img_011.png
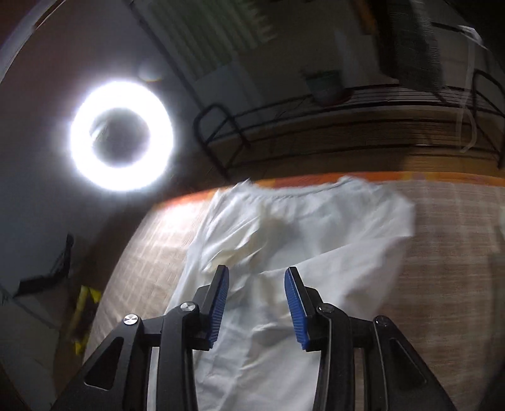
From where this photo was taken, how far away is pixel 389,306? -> Around 0.125 meters
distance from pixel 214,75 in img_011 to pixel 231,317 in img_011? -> Around 1.401 meters
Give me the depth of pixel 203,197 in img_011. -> Around 0.388 meters
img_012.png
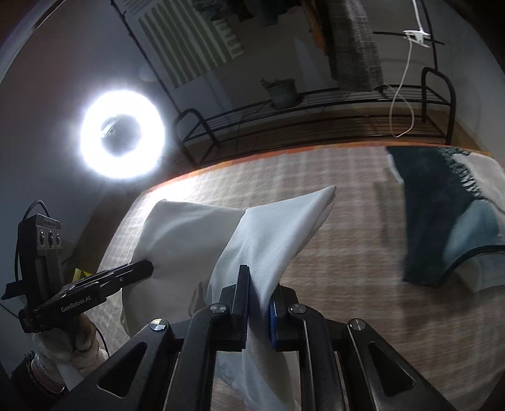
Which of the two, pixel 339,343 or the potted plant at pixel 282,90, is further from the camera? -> The potted plant at pixel 282,90
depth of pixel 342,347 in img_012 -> Around 0.061 meters
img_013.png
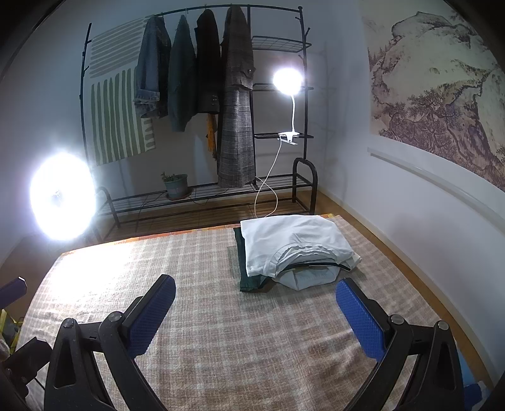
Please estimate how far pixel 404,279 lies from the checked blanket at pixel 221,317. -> Around 0.473 meters
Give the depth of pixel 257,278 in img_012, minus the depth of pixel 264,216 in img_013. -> -1.246 meters
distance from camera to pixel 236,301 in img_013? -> Around 0.378 meters
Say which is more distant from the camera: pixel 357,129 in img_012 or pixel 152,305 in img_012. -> Pixel 357,129 in img_012
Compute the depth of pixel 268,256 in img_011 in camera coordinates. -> Around 0.221 meters
